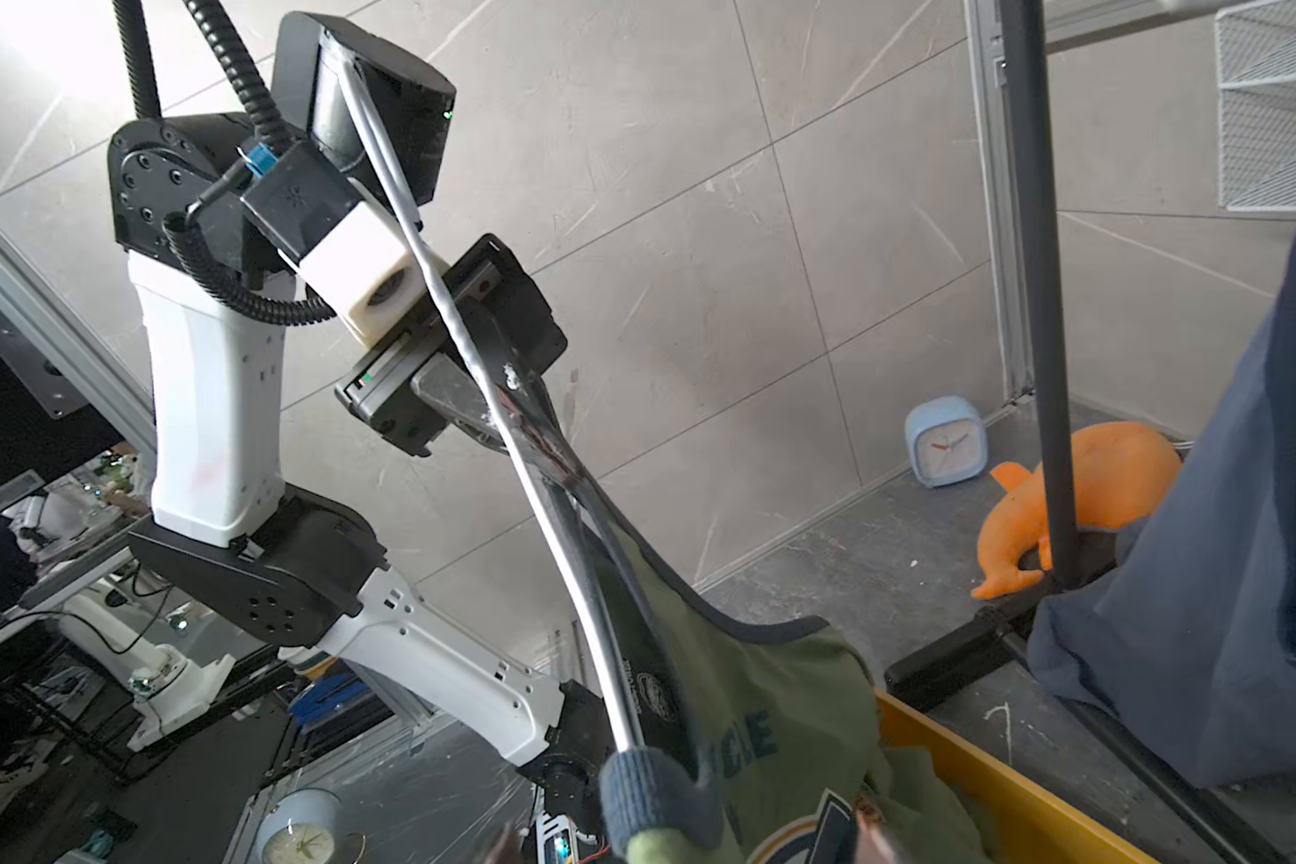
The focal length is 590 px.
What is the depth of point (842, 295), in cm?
78.4
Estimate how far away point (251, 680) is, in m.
1.129
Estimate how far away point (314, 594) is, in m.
0.414
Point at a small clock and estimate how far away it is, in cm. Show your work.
Location: (944, 423)
Edge pixels: (937, 399), (955, 482)
Span in the image = sqrt((955 - 937)^2 + (482 - 399)^2) = 85 px
True span: about 10.4 cm
Depth = focal length * true span / span in the image = 590 * 10.4 / 85 = 72.2 cm
